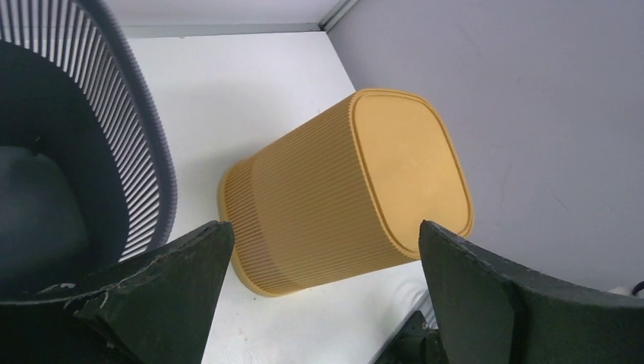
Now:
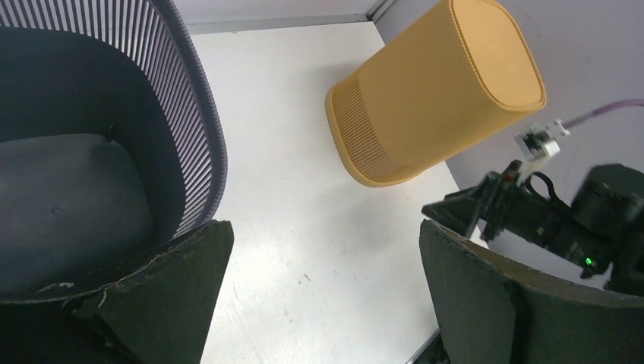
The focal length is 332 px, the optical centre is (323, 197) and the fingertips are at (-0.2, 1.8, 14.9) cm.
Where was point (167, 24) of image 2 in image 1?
[105, 37]
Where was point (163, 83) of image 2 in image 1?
[101, 97]
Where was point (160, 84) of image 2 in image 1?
[96, 98]
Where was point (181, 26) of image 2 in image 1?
[123, 40]
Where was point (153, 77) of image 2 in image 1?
[88, 91]
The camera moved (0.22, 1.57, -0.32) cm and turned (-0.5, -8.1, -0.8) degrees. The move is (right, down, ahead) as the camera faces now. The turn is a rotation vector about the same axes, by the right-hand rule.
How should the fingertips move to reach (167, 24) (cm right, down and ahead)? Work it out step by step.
In image 1: (105, 37)
Lens distortion: small
With the camera's turn undone = (105, 37) rotated by (0.5, 8.1, 0.8) degrees = (168, 43)
Parallax in y = 43 - 24 = 19 px
Pixels from centre = 43 - 197 = -154 px
Depth = (focal length * move down - pixels from centre * move ahead) / parallax = (332 * 1.57 - (-154) * (-0.32)) / 19 = (521.24 - 49.28) / 19 = 471.96 / 19 = 24.8 cm
Right of the camera ~ -11.9 cm
Down from the camera ~ -13.3 cm
Offset = (right, down, depth) - fingertips = (-11.9, -13.3, 24.8) - (-0.2, 1.8, 14.9) = (-11.7, -15.1, 9.9) cm
Would closing now pinch that exact spot? no
